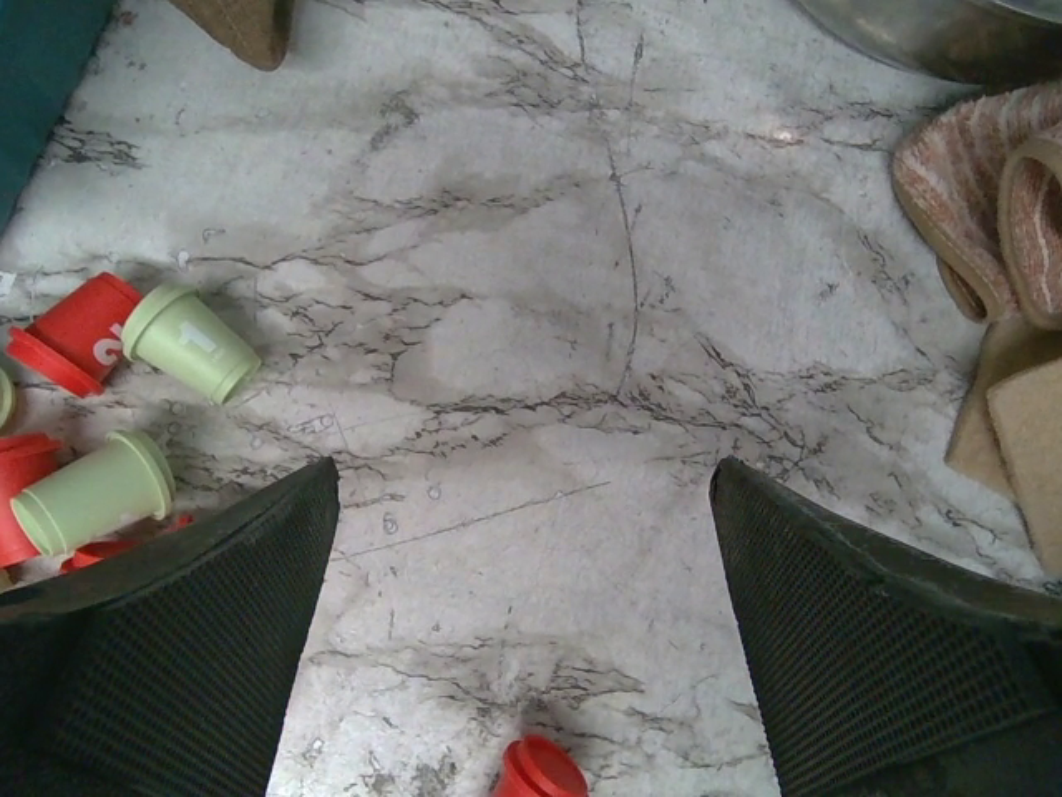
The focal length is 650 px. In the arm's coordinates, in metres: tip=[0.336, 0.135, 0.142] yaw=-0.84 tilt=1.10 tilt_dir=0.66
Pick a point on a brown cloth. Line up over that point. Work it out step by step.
Brown cloth: at (253, 29)
Spot straight below the gripper: (481, 510)
Offset right in the picture ≈ -0.095 m
Offset up in the picture ≈ 0.182 m
Picture right, in the arm's axes = (cos(yaw), sin(yaw)) = (cos(-0.84), sin(-0.84)) = (0.667, -0.745)
Picture up, in the arm's axes = (-sin(yaw), cos(yaw)) = (0.745, 0.667)
Move = offset right · picture right + offset up · picture up = -0.095 · (0.667, -0.745) + 0.182 · (0.745, 0.667) = (0.072, 0.192) m
Target = tip + move = (0.336, 0.135) + (0.072, 0.192) = (0.408, 0.327) m
Distance to move = √(0.072² + 0.192²) = 0.205 m
Already lined up (within 0.02 m)? 0.205 ≥ 0.02, so no
